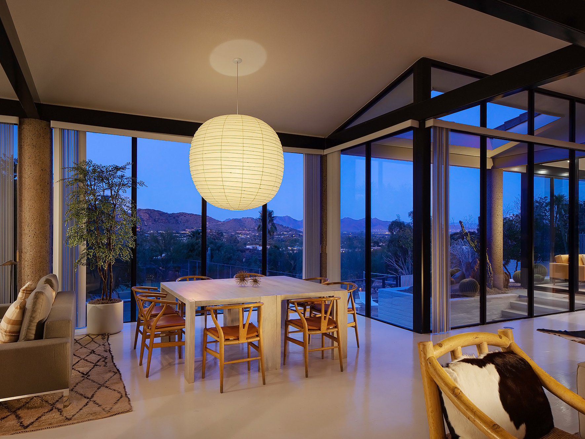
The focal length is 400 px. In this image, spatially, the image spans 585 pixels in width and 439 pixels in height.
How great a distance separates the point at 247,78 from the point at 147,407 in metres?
4.01

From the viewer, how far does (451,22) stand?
4627 mm

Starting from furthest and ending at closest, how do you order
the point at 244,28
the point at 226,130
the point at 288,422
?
1. the point at 244,28
2. the point at 226,130
3. the point at 288,422

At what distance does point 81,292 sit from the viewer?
5.54 meters

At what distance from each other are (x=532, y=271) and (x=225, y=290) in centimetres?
468

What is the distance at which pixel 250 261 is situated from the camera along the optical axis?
6.94m

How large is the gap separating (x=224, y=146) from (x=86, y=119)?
10.3 feet

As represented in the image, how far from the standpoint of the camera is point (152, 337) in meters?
3.79

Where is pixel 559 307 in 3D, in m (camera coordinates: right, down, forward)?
(4.23, 1.40, 6.41)

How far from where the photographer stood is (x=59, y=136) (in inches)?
214

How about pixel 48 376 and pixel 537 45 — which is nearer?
pixel 48 376

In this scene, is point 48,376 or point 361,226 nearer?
point 48,376

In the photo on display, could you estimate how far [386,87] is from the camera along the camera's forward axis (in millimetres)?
5978

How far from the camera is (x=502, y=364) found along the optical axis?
1744mm

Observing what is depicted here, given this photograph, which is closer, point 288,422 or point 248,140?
point 288,422

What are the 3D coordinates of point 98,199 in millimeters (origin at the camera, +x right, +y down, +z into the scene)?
(-2515, -259, 5225)

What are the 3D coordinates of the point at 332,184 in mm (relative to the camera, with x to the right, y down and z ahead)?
(708, -618, 7212)

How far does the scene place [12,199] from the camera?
17.5 ft

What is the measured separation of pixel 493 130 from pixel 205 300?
4.63 metres

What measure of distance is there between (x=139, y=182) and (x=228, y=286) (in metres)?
2.24

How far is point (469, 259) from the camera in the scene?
561 centimetres

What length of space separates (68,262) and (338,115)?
4.60 m

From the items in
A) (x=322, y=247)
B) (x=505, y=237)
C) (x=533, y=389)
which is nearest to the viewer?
(x=533, y=389)
